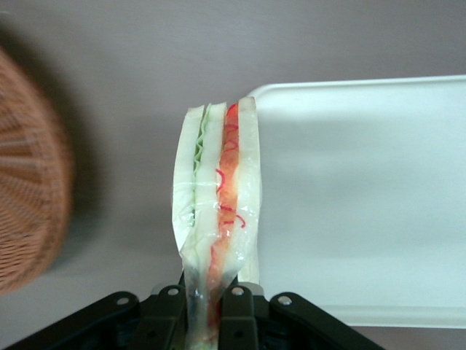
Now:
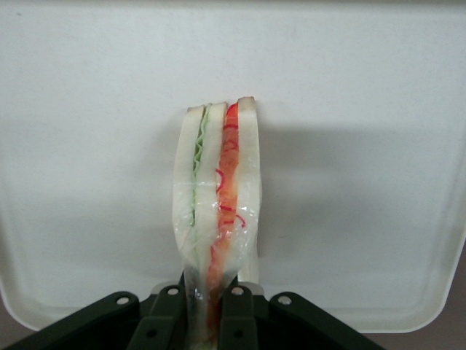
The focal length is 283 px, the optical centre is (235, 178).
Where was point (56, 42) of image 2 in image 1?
[322, 115]
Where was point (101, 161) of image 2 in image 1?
[337, 196]
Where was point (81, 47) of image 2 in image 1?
[340, 116]
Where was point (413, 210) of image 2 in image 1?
out of view
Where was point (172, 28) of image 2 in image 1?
[411, 100]
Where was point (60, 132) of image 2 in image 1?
[310, 176]
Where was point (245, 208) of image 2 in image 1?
moved
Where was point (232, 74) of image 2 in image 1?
[453, 130]
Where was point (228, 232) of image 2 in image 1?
moved
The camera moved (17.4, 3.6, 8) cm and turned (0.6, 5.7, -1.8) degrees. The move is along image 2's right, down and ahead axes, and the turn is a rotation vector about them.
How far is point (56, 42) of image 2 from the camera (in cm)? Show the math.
In image 1: (322, 115)
Lens distortion: small
Corrected for the turn = (322, 115) rotated by (-0.6, -5.7, 1.8) degrees = (294, 122)
Parallax in x = 294 - 56 = 238 px
Pixels from centre = 294 - 235 = 59 px
Depth = (focal length * move right - pixels from centre * move ahead) / parallax = (283 * 17.4 - 59 * 8) / 238 = (4924.2 - 472) / 238 = 4452.2 / 238 = 18.7 cm
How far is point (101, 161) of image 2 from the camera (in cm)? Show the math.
In image 1: (337, 196)
Lens distortion: small
Corrected for the turn = (337, 196) rotated by (-0.6, -5.7, 1.8) degrees = (306, 201)
Parallax in x = 306 - 101 = 205 px
Pixels from centre = 306 - 235 = 71 px
Depth = (focal length * move right - pixels from centre * move ahead) / parallax = (283 * 17.4 - 71 * 8) / 205 = (4924.2 - 568) / 205 = 4356.2 / 205 = 21.2 cm
